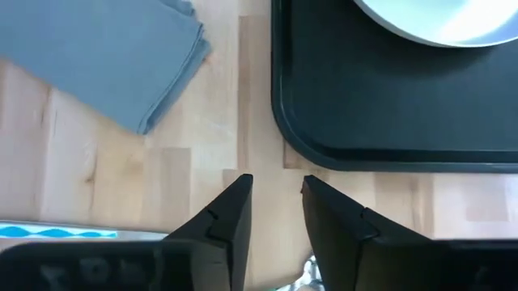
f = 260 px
**wrist camera vertical offset from the gripper's centerline to the teal-and-white utensil handle located at x=14, y=229
(Unit: centimeters)**
9.4 centimeters down

**gripper pushed 4.2 centimeters where it points... still short of the teal-and-white utensil handle located at x=14, y=229? (yes/no)**
yes

**Give the two-axis move, ignoring depth, that centers the gripper on the napkin located at x=117, y=51. (Unit: centimeters)**
14.8 centimeters to the left / 5.2 centimeters up

**From the tips of the fingers, how far forward along the approach axis is the napkin located at x=117, y=51? (Unit: centimeters)**
around 17.5 centimeters

